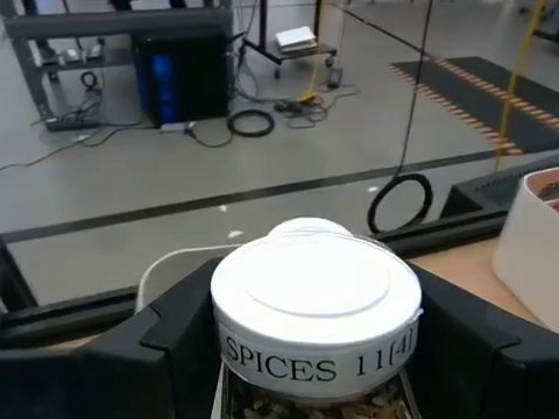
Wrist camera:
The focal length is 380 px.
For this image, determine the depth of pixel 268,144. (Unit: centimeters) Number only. 206.3
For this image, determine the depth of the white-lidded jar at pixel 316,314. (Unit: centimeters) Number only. 6.9
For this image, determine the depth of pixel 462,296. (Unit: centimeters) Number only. 7.9
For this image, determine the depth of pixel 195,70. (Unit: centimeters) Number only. 205.5
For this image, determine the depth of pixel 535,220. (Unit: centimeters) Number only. 26.1
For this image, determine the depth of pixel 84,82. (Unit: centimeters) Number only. 252.4
